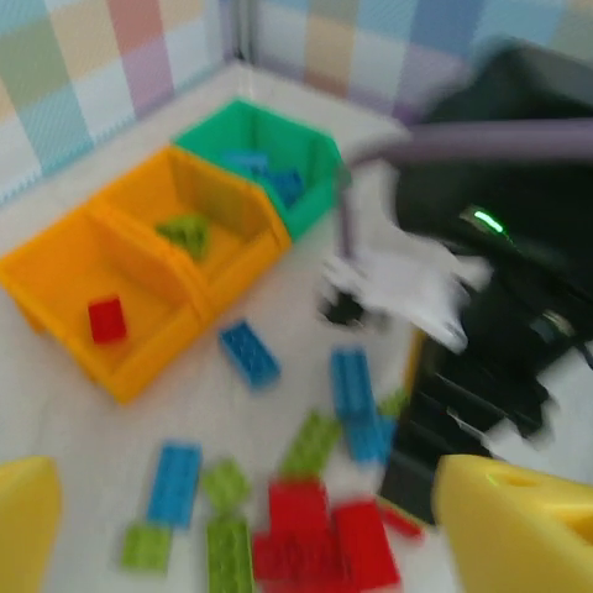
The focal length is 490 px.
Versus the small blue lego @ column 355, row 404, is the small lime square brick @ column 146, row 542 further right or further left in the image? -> Left
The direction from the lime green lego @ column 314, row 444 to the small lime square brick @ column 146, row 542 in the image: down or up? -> Down
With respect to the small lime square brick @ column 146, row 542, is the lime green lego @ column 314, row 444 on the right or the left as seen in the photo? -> Right
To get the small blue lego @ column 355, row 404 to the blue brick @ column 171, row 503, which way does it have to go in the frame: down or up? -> Down
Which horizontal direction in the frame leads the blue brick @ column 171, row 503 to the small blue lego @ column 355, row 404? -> Right
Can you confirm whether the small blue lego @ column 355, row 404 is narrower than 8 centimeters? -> Yes
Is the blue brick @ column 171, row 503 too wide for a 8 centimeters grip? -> No
